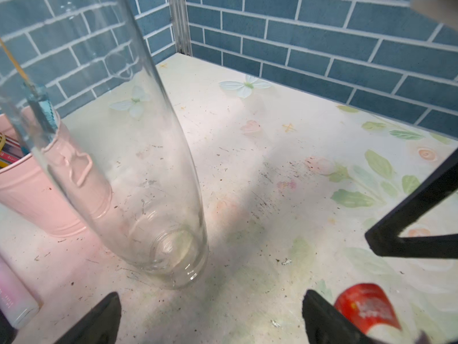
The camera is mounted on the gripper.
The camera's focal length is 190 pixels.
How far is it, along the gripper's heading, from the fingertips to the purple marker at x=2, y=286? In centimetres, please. 8.0 cm
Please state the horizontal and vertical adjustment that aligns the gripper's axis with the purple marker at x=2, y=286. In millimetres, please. left by 232 mm / down by 102 mm
